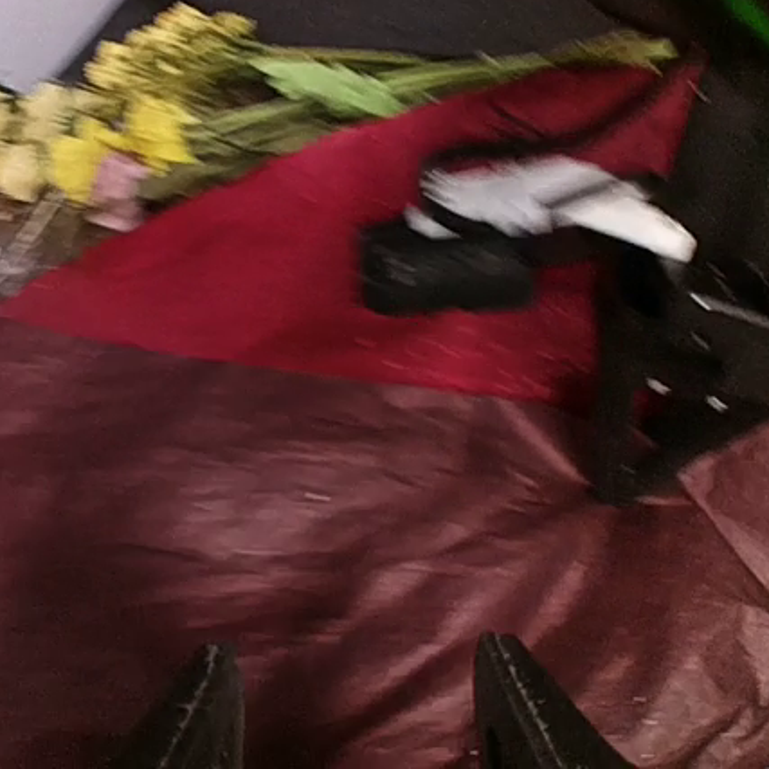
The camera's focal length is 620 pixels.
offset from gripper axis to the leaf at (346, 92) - 3 mm to the left / 80 mm up.
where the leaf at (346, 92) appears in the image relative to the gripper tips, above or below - Above.
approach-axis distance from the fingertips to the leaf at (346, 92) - 308 mm.
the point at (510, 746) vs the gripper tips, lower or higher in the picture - Lower.
